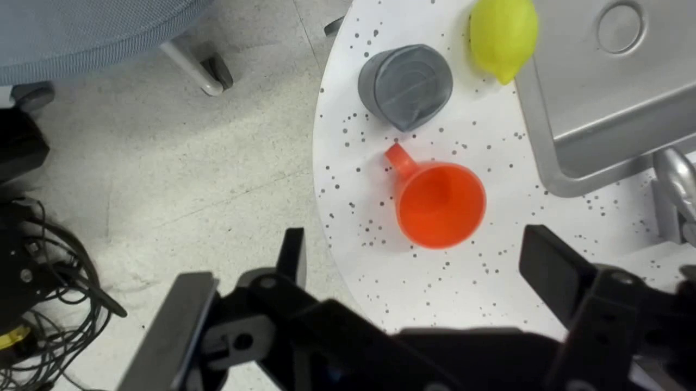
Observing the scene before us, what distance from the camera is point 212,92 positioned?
2.307ft

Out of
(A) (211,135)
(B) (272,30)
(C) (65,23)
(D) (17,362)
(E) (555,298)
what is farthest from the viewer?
(D) (17,362)

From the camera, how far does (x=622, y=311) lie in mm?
94

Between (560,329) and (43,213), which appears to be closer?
(560,329)

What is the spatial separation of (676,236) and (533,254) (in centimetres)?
21.1

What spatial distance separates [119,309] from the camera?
2.853ft

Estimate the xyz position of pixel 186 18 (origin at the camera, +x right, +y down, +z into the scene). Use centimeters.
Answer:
(-14.9, -16.5, 37.1)

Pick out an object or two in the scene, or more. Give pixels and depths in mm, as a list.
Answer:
- counter [462, 288]: 314 mm
- lemon [503, 35]: 227 mm

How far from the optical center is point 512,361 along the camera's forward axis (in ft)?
0.283

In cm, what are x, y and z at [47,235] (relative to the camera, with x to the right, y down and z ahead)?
(-63.2, 8.4, 84.0)

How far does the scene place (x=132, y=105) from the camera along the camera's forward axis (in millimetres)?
782

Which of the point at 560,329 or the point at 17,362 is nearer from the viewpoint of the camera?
the point at 560,329

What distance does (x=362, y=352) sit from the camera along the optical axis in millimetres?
80

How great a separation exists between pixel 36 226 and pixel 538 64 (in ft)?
3.148

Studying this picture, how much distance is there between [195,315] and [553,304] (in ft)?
0.381

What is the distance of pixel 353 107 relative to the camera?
0.267 meters

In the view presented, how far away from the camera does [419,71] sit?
226mm

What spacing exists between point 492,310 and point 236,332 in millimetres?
263
